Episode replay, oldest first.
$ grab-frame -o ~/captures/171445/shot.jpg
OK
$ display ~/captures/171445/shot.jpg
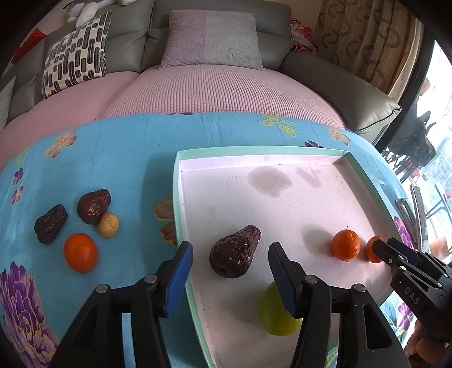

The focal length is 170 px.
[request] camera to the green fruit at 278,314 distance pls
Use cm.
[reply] Its depth is about 9.8cm.
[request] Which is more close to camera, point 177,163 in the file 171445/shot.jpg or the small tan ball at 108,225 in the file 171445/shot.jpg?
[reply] The small tan ball at 108,225 in the file 171445/shot.jpg.
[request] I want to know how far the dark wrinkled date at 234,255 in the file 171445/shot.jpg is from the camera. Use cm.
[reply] Somewhere near 12.2cm.
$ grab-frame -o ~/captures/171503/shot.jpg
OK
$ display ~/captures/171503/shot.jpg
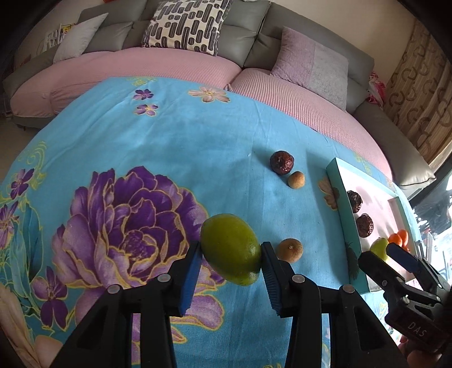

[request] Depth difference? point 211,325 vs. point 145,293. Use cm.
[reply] Point 211,325 is farther by 4.9cm.
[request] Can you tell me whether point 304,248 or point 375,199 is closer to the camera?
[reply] Point 304,248 sits closer.
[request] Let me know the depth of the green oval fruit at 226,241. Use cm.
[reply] That's 10.1cm.
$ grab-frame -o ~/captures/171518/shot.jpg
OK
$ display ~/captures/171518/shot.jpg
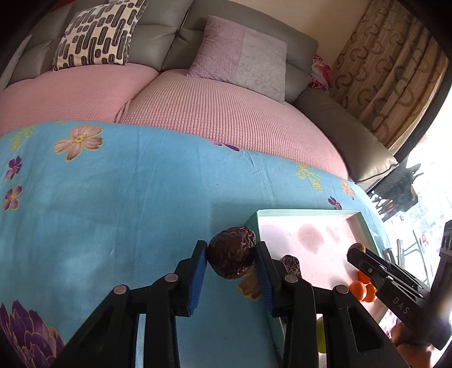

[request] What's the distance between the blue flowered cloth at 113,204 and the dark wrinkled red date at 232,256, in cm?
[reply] roughly 13.8cm
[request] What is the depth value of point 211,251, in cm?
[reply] Approximately 11.2cm.
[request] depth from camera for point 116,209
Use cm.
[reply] It's about 15.5cm away.
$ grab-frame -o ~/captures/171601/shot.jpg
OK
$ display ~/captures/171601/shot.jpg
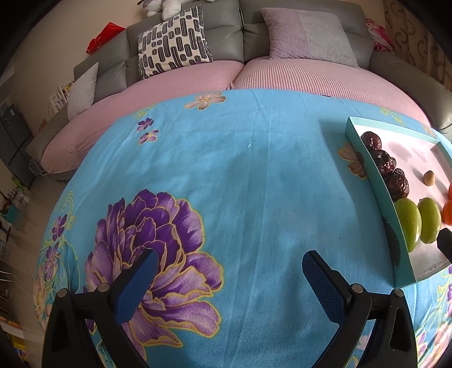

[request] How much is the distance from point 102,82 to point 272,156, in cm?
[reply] Just about 135.1cm.
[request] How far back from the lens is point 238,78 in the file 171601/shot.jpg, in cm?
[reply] 44.8cm or so.
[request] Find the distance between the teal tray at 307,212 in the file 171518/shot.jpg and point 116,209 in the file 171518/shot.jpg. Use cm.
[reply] About 24.5cm, straight-line.
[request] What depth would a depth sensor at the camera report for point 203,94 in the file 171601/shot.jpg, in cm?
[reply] About 33.2cm.
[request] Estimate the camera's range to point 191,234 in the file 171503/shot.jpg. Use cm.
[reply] Approximately 15.0cm.
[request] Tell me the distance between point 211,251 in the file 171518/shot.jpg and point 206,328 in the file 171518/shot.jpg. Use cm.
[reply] About 8.2cm apart.
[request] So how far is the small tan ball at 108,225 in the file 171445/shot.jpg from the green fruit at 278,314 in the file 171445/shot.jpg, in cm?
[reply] Looks like 16.3cm.
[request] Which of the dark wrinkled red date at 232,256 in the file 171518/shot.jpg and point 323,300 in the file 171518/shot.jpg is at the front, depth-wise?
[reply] point 323,300 in the file 171518/shot.jpg
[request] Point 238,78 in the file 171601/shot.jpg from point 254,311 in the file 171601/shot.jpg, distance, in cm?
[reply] Close to 57.3cm.
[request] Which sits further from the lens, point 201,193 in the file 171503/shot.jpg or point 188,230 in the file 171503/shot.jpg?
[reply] Point 201,193 in the file 171503/shot.jpg sits farther back.
